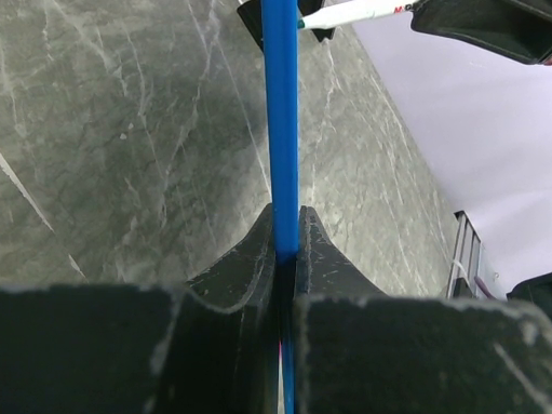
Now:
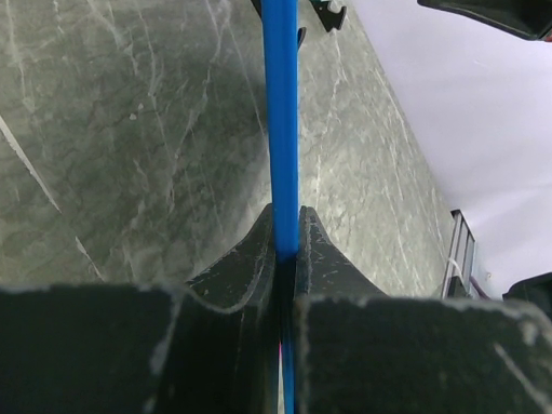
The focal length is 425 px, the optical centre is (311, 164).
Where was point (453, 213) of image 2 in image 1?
[456, 214]
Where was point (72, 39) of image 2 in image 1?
[62, 65]
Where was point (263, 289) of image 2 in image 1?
on the gripper
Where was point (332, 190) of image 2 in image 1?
[328, 198]
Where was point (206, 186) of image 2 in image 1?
[198, 200]
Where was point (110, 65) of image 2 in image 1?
[100, 88]
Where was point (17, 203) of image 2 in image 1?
[11, 225]
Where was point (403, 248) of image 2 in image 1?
[404, 251]
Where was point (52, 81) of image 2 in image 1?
[43, 107]
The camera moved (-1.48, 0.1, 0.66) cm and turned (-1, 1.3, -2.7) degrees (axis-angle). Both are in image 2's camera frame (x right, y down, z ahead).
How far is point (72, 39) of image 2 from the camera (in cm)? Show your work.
In image 1: (62, 65)
Lens distortion: small
With the camera's turn undone = (62, 65) rotated by (1, -1.3, 2.7) degrees = (53, 44)
Disparity in x = 53 - 72 = -19 px
Pixels from centre = 53 - 311 = -258 px
Depth = (focal length · move right - pixels from centre · move ahead) / disparity = (425 · (-1.48) - (-258) · 0.66) / (-19) = (-629 - (-170.28)) / (-19) = -458.72 / (-19) = 24.1 cm
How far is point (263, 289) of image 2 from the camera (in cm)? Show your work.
In image 1: it moves with the camera, so can't triangulate
Depth ≈ 8.0 cm
